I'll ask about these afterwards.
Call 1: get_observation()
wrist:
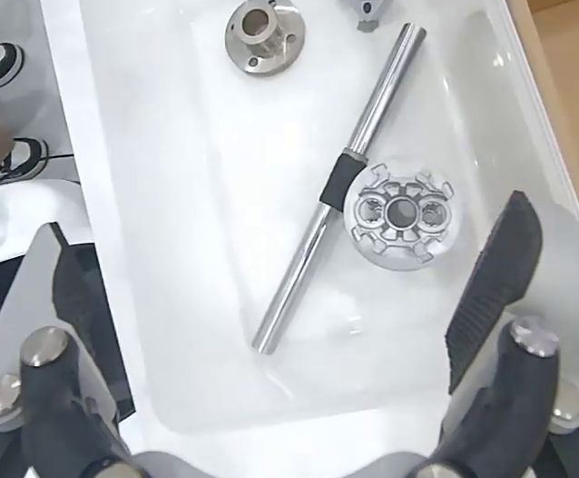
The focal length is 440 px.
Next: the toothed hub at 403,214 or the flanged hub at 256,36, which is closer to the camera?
For the toothed hub at 403,214 versus the flanged hub at 256,36, closer to the camera is the toothed hub.
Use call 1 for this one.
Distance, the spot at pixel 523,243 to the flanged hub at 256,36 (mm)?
Straight-line distance, the spot at pixel 523,243 to the flanged hub at 256,36: 244 mm.
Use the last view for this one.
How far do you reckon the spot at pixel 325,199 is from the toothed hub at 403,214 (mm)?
The real-world distance between the spot at pixel 325,199 and the toothed hub at 403,214 is approximately 58 mm.
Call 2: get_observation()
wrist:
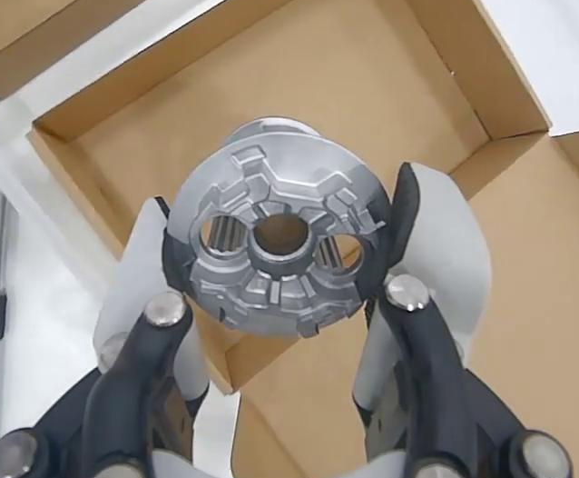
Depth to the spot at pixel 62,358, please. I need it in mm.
In this image, the depth of the spot at pixel 62,358 is roughly 337 mm.
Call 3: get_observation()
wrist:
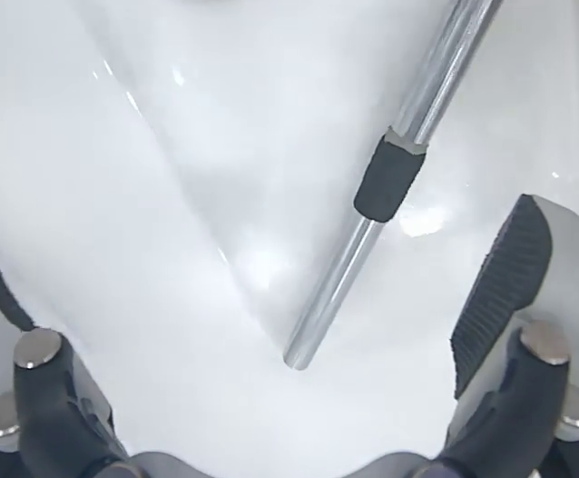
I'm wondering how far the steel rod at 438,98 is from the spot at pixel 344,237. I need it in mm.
The segment joining the spot at pixel 344,237 and the steel rod at 438,98 has a length of 78 mm.
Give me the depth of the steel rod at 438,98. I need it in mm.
Along the camera's viewing axis, the steel rod at 438,98 is 153 mm out.
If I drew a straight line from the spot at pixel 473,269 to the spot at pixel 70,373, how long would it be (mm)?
Measured in 3D, the distance from the spot at pixel 473,269 to the spot at pixel 70,373 is 182 mm.
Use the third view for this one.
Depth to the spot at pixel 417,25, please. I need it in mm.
The z-distance from the camera to the spot at pixel 417,25 is 150 mm.
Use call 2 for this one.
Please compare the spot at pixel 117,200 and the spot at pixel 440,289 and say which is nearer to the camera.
Comparing how far the spot at pixel 117,200 and the spot at pixel 440,289 are from the camera, the nearer is the spot at pixel 440,289.
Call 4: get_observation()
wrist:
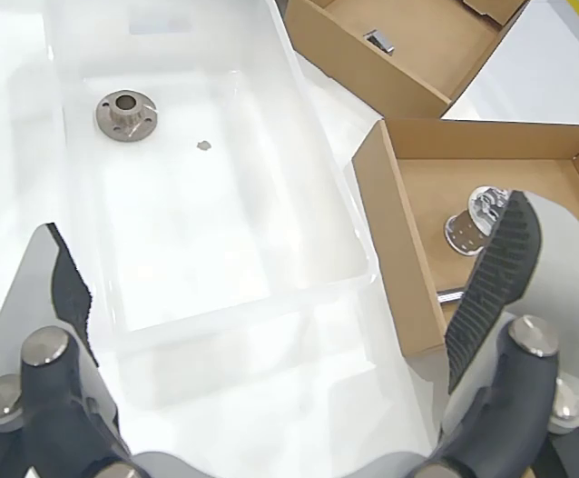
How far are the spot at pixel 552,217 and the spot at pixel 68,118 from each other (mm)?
The spot at pixel 552,217 and the spot at pixel 68,118 are 400 mm apart.
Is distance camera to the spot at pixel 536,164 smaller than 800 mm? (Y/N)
Y.
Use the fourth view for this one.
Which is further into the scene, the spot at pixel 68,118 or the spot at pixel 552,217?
For the spot at pixel 68,118 versus the spot at pixel 552,217, the deeper object is the spot at pixel 68,118.
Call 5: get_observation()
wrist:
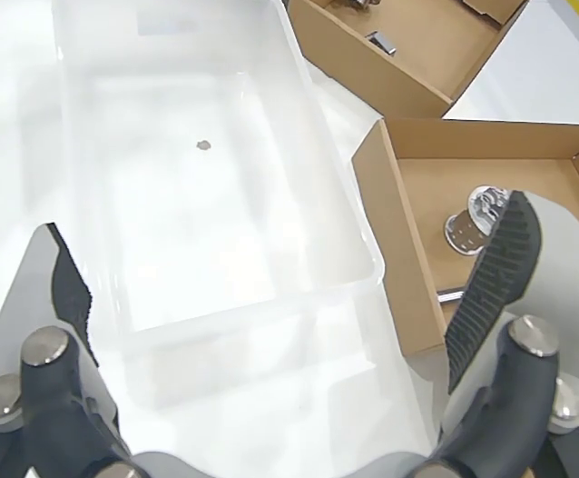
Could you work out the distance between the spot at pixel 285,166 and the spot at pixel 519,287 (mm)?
Taking depth into account, the spot at pixel 285,166 and the spot at pixel 519,287 are 349 mm apart.
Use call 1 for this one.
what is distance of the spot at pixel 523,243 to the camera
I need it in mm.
The range from the camera to the spot at pixel 523,243 is 89 mm.
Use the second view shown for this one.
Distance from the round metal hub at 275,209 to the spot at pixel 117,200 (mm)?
The direct distance between the spot at pixel 117,200 and the round metal hub at 275,209 works out to 255 mm.
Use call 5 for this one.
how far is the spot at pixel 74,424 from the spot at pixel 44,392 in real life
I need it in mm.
The spot at pixel 44,392 and the spot at pixel 74,424 sit about 9 mm from each other.
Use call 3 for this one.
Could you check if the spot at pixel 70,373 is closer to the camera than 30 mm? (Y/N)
N.
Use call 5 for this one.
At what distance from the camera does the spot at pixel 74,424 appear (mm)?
From the lens, the spot at pixel 74,424 is about 73 mm away.
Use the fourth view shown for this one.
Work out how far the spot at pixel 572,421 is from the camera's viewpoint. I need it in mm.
From where the picture was taken, the spot at pixel 572,421 is about 78 mm away.
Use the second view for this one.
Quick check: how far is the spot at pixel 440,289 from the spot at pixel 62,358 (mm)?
The vector from the spot at pixel 440,289 to the spot at pixel 62,358 has a length of 324 mm.
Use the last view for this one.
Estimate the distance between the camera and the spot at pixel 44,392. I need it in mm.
The spot at pixel 44,392 lies at roughly 77 mm from the camera.
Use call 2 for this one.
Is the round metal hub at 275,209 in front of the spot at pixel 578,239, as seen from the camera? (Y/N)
Y.
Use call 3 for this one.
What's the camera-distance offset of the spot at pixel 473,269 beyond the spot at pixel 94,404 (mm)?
The extra depth of the spot at pixel 473,269 over the spot at pixel 94,404 is 127 mm.
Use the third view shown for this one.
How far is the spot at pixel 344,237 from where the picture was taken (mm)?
The camera sees the spot at pixel 344,237 at a depth of 205 mm.
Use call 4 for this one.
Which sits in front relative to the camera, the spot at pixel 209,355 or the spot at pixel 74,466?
Checking the spot at pixel 209,355 against the spot at pixel 74,466, the one with less depth is the spot at pixel 74,466.
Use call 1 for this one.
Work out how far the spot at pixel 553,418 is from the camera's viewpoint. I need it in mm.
In camera coordinates, the spot at pixel 553,418 has a depth of 81 mm.
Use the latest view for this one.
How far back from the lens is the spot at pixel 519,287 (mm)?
The depth of the spot at pixel 519,287 is 83 mm.
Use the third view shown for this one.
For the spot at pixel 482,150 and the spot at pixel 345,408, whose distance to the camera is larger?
Of the spot at pixel 482,150 and the spot at pixel 345,408, the one sitting further away is the spot at pixel 345,408.
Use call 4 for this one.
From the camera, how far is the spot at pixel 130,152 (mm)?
The distance between the lens and the spot at pixel 130,152 is 385 mm.
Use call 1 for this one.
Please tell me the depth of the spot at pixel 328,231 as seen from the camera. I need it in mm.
The spot at pixel 328,231 has a depth from the camera of 282 mm.
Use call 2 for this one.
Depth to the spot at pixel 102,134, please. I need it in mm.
The z-distance from the camera to the spot at pixel 102,134 is 322 mm.
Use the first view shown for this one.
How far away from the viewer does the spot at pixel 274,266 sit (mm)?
The picture puts the spot at pixel 274,266 at a depth of 292 mm.
